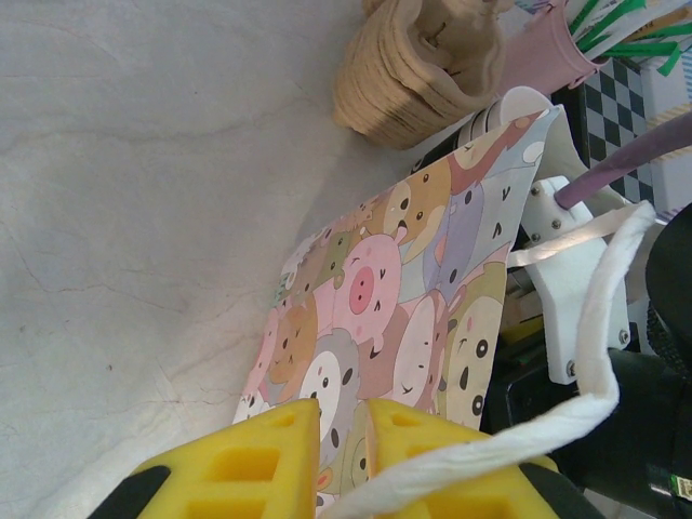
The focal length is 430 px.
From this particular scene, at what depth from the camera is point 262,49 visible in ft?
1.339

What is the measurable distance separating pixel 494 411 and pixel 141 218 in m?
0.288

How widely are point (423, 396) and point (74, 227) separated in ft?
0.915

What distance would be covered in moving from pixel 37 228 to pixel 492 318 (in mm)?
308

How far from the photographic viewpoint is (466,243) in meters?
0.159

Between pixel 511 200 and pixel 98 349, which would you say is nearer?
pixel 511 200

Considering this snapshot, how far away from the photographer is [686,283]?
83mm

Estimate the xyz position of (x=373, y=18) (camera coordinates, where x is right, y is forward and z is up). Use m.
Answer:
(0.028, 0.354, 0.203)

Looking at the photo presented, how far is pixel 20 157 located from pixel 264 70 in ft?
0.713

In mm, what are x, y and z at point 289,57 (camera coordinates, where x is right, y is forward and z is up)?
(-50, 421, 202)

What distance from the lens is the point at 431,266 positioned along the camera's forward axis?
0.568ft

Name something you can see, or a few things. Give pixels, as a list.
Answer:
- white twisted handle [595,346]

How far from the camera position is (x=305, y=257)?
0.316 meters

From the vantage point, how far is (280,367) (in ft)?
0.932

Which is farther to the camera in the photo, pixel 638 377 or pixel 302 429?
pixel 638 377

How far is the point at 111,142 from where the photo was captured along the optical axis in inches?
12.93

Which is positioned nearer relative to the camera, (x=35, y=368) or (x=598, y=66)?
(x=35, y=368)

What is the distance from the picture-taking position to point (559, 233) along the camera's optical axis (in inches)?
6.11
